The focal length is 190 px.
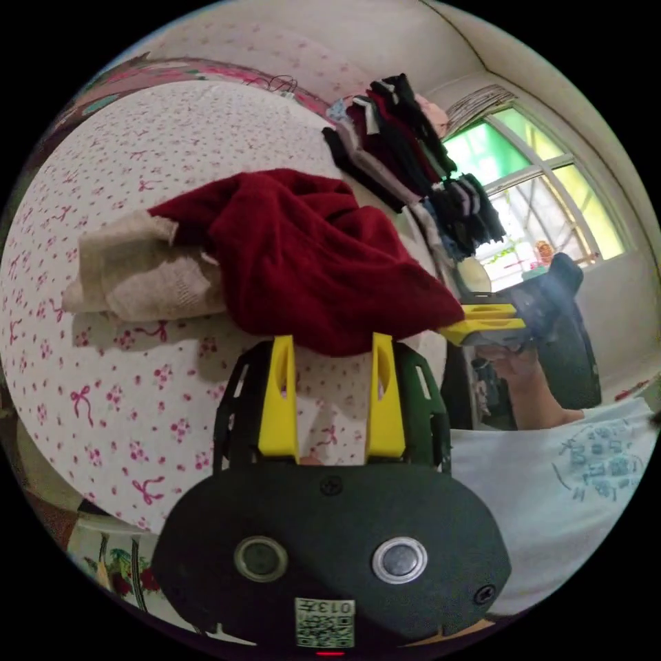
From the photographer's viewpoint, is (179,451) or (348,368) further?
(348,368)

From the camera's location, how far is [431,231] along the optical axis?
0.790 meters

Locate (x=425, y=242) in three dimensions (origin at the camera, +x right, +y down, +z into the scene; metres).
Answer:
(0.463, -0.467, 0.841)

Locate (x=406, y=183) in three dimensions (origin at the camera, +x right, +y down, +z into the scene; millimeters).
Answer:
(250, -512, 508)

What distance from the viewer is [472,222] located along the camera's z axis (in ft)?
2.275

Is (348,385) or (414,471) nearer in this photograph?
(414,471)

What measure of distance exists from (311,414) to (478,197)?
43.44 inches

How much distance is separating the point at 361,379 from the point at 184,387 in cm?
22.9

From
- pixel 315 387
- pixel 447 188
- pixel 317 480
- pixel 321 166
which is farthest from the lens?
pixel 447 188

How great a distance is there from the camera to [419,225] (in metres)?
0.846

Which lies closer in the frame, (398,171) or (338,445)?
(338,445)

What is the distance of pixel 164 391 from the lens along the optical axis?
123mm

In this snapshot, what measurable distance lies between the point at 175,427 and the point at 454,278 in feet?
4.302

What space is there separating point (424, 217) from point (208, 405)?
109.4cm

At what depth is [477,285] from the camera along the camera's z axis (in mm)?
1011

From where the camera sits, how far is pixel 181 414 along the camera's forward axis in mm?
128

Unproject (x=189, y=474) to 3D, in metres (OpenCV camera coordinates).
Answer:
(-0.126, 0.121, 0.114)

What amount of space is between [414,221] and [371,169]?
1.610 ft

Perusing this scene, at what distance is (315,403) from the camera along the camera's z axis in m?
0.223

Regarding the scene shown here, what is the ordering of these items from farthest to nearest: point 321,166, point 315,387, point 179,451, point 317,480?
1. point 321,166
2. point 315,387
3. point 179,451
4. point 317,480

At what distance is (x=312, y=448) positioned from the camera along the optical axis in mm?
204

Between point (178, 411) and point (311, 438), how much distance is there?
0.475ft

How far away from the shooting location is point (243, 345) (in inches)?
7.20
